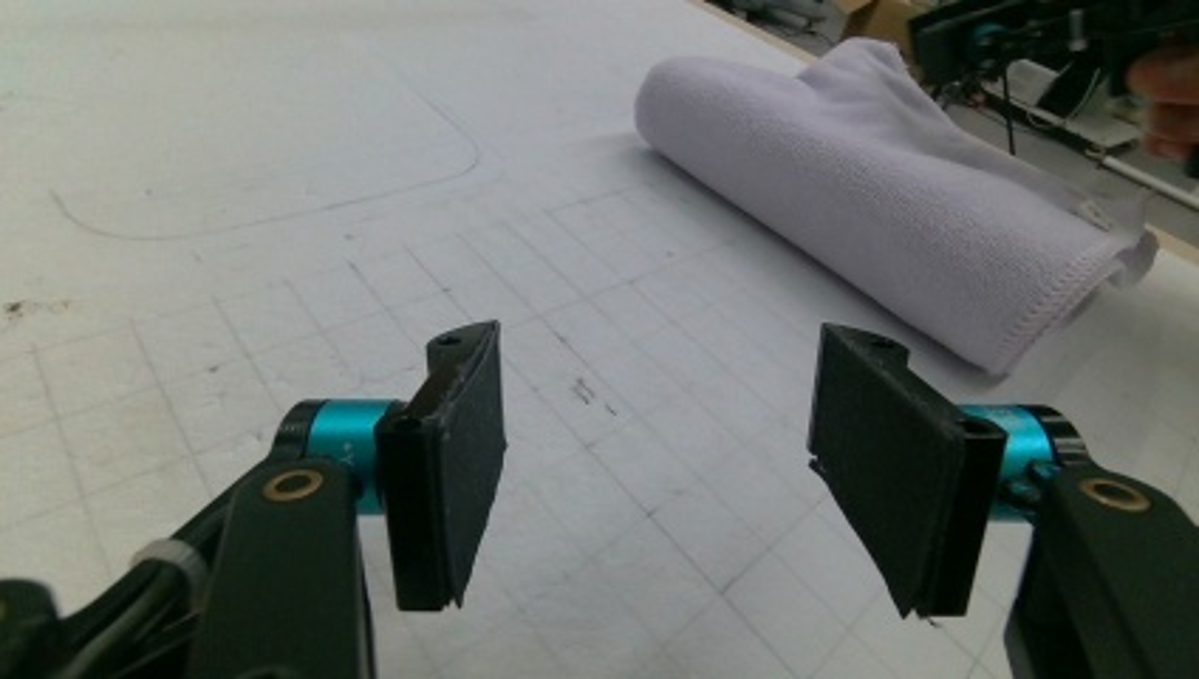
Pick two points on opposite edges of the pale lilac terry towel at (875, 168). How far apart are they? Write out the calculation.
Actual span ≈ 17.5 cm
Edge pixels: (703, 58), (1081, 301)
Span in pixels = √((1081 - 703)² + (301 - 58)²) = 449 px
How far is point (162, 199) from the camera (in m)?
0.20
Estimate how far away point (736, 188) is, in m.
0.26
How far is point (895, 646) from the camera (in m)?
0.14
